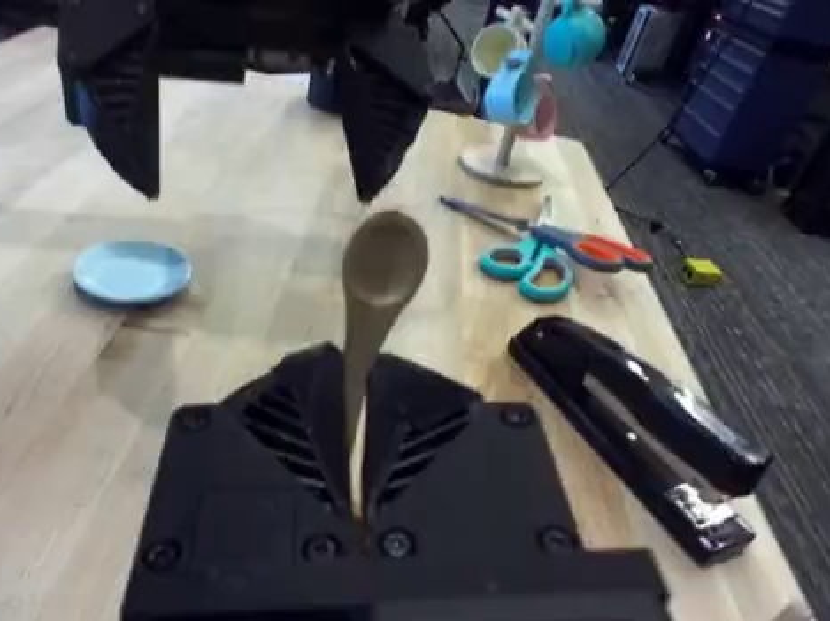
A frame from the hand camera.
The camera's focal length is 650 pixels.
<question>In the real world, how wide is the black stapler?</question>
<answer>2.5 inches</answer>
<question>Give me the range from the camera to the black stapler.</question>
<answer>14.9 inches</answer>
